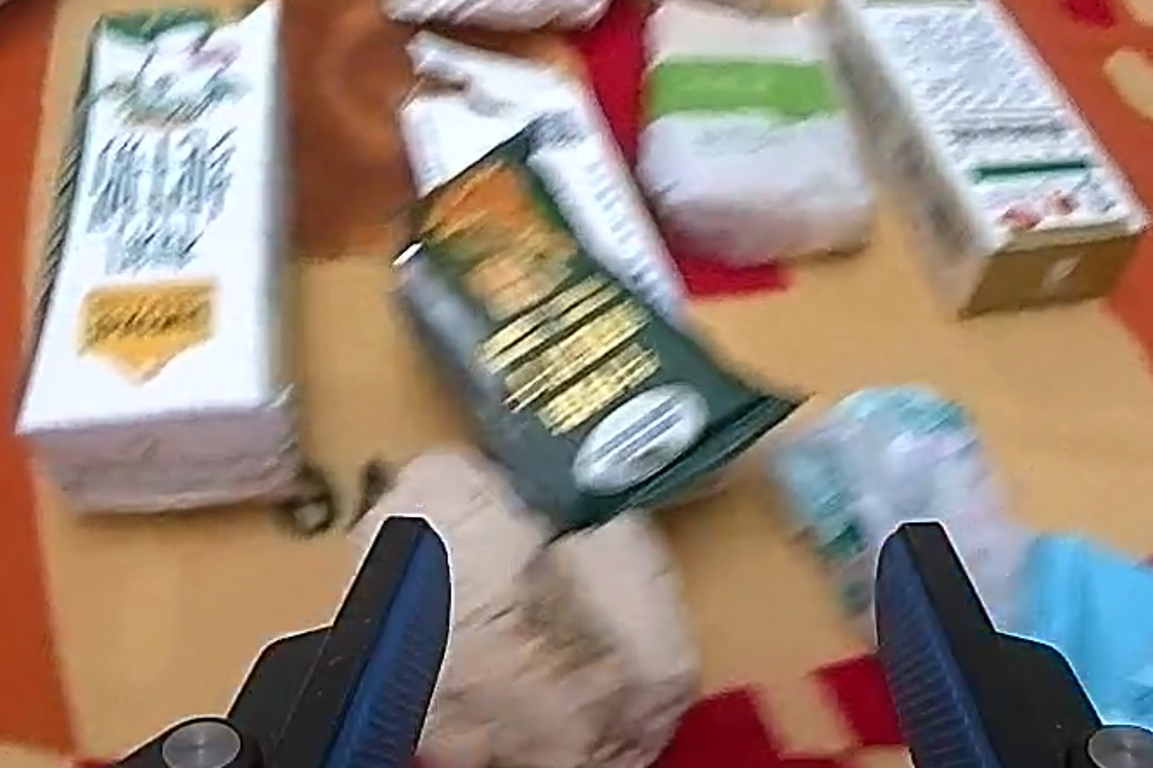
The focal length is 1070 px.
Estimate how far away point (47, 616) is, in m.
0.173
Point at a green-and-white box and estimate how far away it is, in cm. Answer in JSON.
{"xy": [996, 144], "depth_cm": 25.9}
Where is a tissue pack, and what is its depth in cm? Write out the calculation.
Position in the image: (745, 135)
Opposite edges: (642, 129), (856, 142)
Span in pixels = sqrt((856 - 642)^2 + (142 - 129)^2) = 214 px
Real span: about 5.4 cm
Depth = focal length * real span / span in pixels = 1070 * 5.4 / 214 = 27.0 cm
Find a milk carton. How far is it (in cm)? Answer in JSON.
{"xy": [166, 239], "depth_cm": 18.7}
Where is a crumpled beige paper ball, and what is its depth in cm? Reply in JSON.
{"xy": [555, 689], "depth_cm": 14.9}
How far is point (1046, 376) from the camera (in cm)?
24.9
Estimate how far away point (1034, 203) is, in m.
0.247
